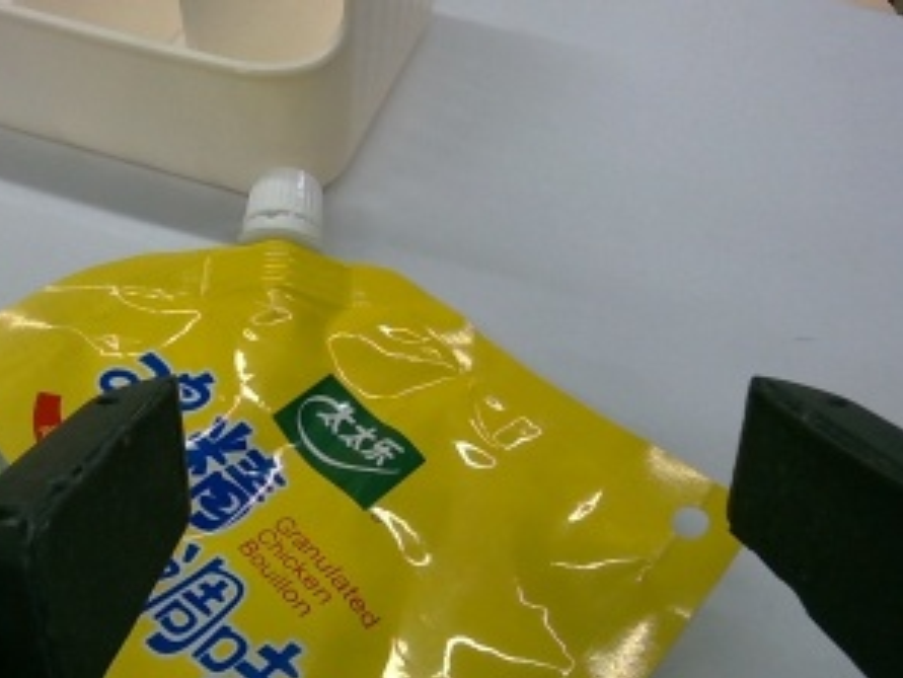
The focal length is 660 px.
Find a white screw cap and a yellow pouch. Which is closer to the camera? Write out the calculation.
White screw cap: pixel (284, 199), depth ≈ 16.7 cm
Yellow pouch: pixel (433, 573), depth ≈ 13.2 cm
Comparison: 13.2 < 16.7
Answer: yellow pouch
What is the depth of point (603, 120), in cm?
23.2
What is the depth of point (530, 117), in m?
0.230
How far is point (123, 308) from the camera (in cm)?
15.6
